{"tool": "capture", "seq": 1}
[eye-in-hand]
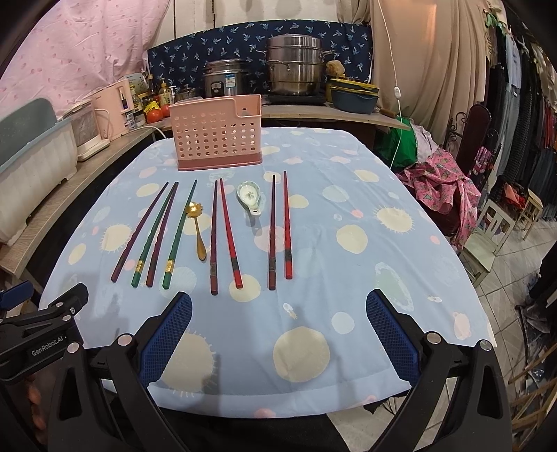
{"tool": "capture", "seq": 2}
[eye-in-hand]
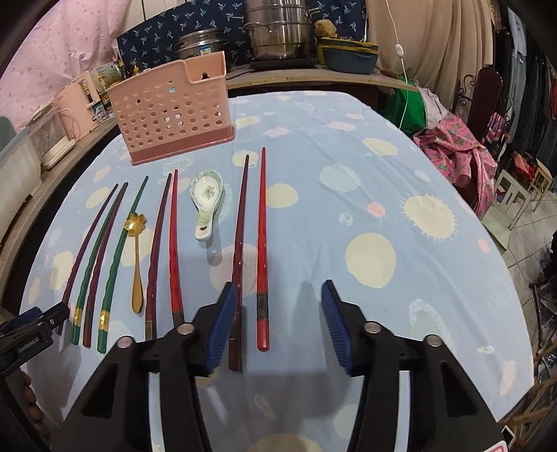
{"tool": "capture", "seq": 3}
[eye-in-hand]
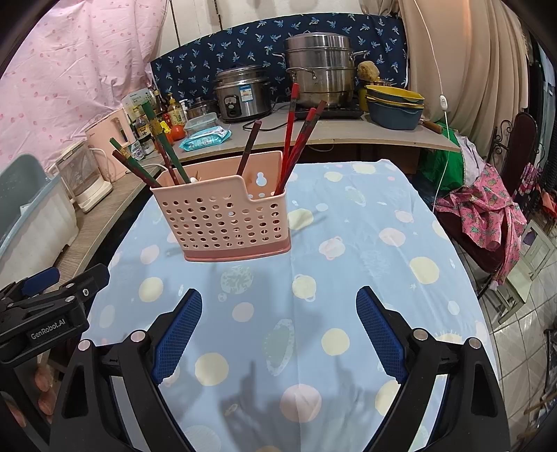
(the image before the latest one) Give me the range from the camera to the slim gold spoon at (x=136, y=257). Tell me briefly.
Looks like 177mm.
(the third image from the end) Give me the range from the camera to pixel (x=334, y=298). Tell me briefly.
Somewhere near 215mm.
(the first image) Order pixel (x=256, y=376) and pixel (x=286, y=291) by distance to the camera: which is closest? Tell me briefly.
Pixel (x=256, y=376), by the look of it.
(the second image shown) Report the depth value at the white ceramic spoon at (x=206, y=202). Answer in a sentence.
That's 215mm.
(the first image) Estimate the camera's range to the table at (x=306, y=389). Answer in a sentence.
The camera is 148mm from the table at (x=306, y=389).
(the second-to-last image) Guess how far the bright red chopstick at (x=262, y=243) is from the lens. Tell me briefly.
Roughly 177mm.
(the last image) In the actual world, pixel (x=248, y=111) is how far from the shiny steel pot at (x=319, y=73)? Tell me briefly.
Roughly 353mm.
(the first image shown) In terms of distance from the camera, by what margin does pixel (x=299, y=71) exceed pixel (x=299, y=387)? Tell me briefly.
Estimated 627mm.
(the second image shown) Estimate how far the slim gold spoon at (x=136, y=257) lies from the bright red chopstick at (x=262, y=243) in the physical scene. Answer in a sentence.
The distance is about 127mm.
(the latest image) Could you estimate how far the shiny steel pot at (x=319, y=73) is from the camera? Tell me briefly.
Close to 620mm.
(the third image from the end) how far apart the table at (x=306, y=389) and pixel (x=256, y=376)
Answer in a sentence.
That's roughly 45mm.
